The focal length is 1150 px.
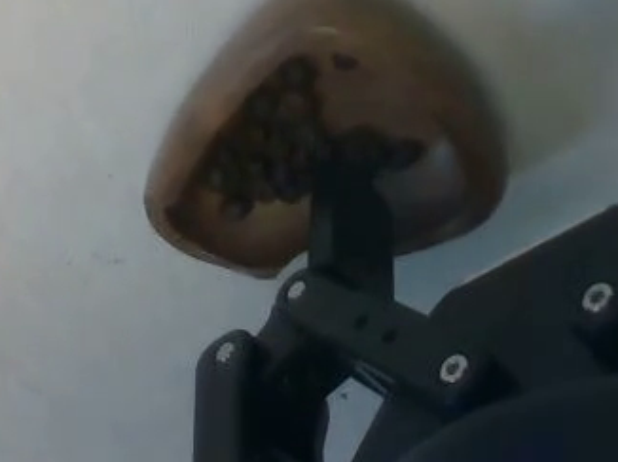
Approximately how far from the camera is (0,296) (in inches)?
14.33

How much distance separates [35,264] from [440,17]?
0.493 feet

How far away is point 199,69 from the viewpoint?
0.963ft

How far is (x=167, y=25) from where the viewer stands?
28.6cm

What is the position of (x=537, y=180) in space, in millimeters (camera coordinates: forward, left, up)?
(305, -61, 13)

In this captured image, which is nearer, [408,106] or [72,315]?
[408,106]

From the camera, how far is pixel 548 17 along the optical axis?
27.0cm

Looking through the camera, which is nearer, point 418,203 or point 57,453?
point 418,203

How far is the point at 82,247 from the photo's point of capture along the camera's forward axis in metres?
0.344

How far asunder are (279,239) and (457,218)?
5.4 cm

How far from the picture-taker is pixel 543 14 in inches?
10.60

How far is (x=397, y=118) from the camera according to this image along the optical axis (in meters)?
0.291

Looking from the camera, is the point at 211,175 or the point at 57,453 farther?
the point at 57,453

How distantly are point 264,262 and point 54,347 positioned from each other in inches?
3.86

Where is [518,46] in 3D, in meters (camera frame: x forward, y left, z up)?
(0.276, -0.051, 0.045)

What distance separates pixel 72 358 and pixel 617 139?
7.52 inches

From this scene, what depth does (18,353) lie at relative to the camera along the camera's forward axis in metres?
0.383
